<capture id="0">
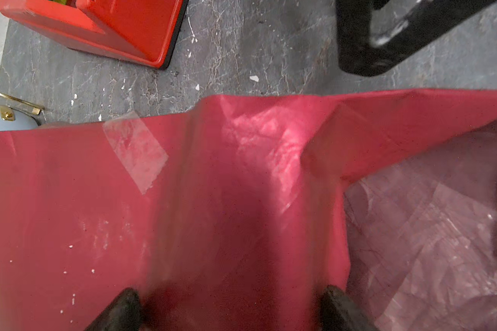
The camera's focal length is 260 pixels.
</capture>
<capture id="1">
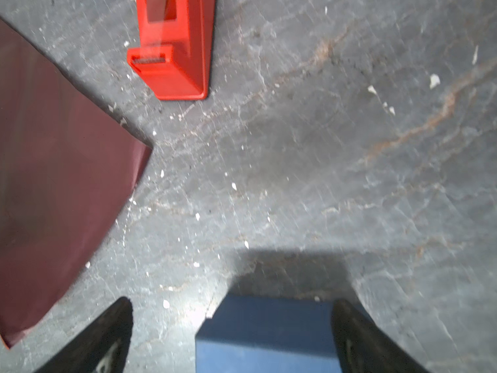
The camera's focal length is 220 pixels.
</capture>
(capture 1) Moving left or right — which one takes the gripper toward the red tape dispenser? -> left
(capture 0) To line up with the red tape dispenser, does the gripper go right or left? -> left
